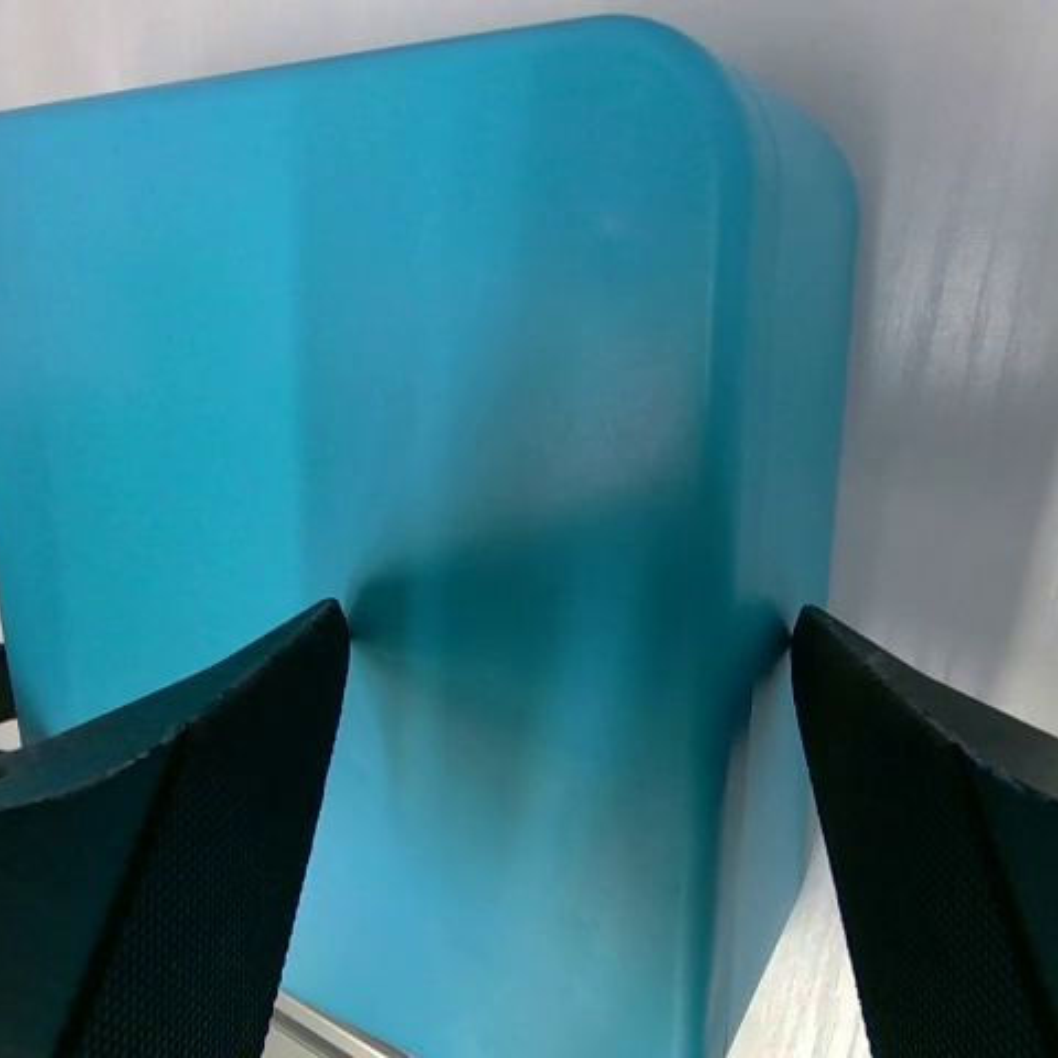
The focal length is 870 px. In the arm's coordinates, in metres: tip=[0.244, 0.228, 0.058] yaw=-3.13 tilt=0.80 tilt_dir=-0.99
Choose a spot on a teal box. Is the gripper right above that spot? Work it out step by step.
Teal box: pixel (452, 336)
Where the gripper would land: (569, 632)
Error right in the picture ≈ -0.006 m
Error up in the picture ≈ 0.050 m
Picture right, in the arm's axes = (cos(yaw), sin(yaw)) = (cos(-3.13), sin(-3.13)) = (-1.000, -0.012)
Picture up, in the arm's axes = (-sin(yaw), cos(yaw)) = (0.012, -1.000)
Move = error right × picture right + error up × picture up = -0.006 × (-1.000, -0.012) + 0.050 × (0.012, -1.000) = (0.007, -0.050) m
Target = tip + move = (0.244, 0.228) + (0.007, -0.050) = (0.251, 0.178) m
Length of the move = √(0.007² + (-0.050)²) = 0.050 m
Lined up (within 0.02 m)? 0.050 ≥ 0.02, so no
